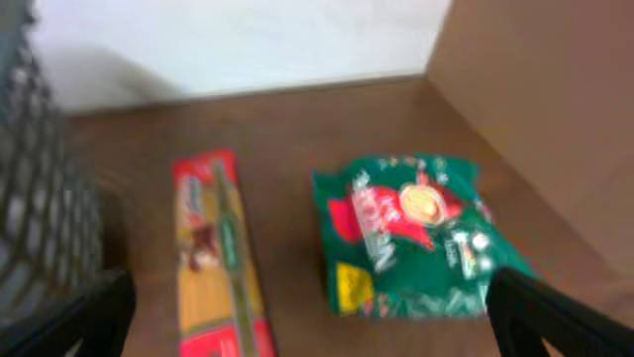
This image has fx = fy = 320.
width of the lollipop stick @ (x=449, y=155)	no lollipop stick in this image
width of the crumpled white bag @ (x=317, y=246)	crumpled white bag not found
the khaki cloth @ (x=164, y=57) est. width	not in the image
